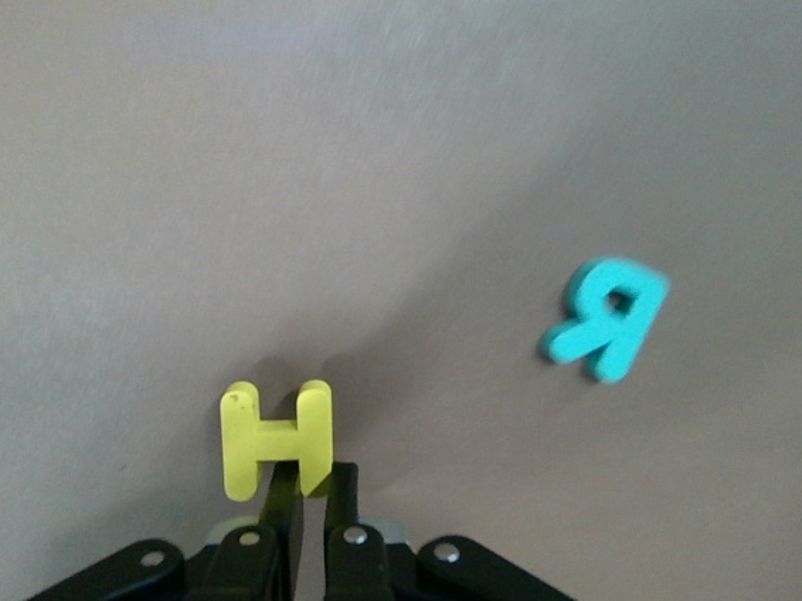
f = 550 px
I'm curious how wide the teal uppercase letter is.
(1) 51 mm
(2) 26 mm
(2)
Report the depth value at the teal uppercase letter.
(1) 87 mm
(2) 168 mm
(2)
